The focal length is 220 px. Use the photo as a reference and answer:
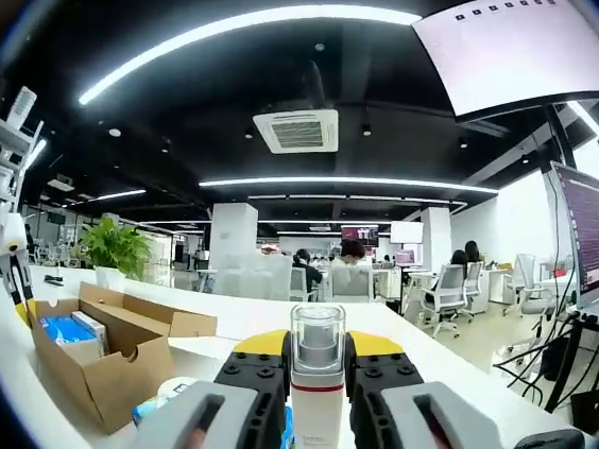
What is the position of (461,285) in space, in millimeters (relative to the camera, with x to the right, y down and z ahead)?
(1936, 718, 2104)

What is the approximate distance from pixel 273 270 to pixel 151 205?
5.147 meters

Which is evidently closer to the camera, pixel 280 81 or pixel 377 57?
pixel 377 57

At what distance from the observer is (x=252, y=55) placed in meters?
1.627

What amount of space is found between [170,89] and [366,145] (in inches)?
107.17

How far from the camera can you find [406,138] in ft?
9.003

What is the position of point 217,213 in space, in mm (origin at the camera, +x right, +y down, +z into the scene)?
(-1874, -248, 4867)

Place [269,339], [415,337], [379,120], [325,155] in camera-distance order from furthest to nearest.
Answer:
[325,155], [379,120], [415,337], [269,339]

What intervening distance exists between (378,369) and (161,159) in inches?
164.63

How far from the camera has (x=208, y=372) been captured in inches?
11.98

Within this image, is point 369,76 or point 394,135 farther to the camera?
point 394,135

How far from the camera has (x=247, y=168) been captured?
3.710 m

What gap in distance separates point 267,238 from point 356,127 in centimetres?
312.5

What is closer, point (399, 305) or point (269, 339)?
point (269, 339)

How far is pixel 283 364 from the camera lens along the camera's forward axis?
0.242 ft

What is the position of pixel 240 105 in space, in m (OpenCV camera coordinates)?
(-0.696, -1.383, 2.282)

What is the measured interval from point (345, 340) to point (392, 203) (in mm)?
5292

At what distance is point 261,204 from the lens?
5.002 m

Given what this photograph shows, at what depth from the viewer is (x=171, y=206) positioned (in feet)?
15.827

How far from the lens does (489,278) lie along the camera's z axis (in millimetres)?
2755

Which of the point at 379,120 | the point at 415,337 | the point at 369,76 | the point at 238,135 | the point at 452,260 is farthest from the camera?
the point at 238,135

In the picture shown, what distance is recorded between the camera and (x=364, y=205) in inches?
193.18

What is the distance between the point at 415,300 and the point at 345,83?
3.018 m
